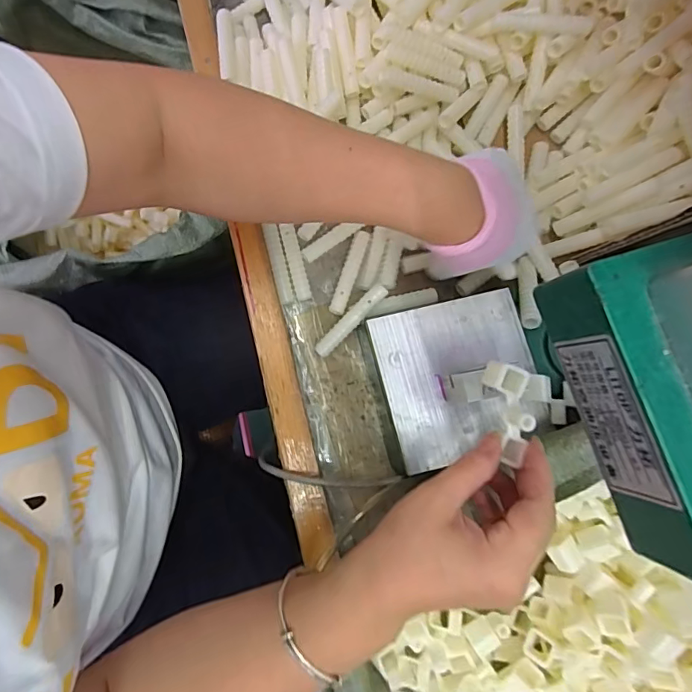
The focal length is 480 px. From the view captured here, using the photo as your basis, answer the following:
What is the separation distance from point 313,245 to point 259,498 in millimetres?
321

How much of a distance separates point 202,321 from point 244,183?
0.839 ft

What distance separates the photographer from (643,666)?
36.5cm

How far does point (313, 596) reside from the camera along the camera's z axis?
0.305 metres

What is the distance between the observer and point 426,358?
0.391m

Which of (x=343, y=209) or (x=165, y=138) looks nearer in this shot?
(x=165, y=138)

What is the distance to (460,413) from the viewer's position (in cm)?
39.1

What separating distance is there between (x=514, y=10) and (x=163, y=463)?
19.86 inches

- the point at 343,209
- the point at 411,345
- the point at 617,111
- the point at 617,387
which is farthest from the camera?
the point at 617,111

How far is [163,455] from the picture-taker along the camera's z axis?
41.5 centimetres

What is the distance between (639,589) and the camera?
0.380 m

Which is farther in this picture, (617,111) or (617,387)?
(617,111)

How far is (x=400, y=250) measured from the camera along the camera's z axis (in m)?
0.438

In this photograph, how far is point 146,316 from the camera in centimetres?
48.0

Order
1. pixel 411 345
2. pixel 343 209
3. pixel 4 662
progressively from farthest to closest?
1. pixel 411 345
2. pixel 343 209
3. pixel 4 662

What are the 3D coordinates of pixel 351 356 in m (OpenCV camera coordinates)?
(0.001, 0.005, 0.433)

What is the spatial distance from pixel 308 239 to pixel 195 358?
17.2 centimetres

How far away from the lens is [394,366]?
387 mm

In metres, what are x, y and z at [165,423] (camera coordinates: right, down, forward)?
(-0.173, 0.070, 0.445)

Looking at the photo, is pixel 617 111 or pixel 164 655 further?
pixel 617 111

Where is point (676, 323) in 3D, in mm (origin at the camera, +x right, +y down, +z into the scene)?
(89, -8, 145)

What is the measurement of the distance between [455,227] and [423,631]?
28.7 cm

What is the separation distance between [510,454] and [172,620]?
0.260 meters
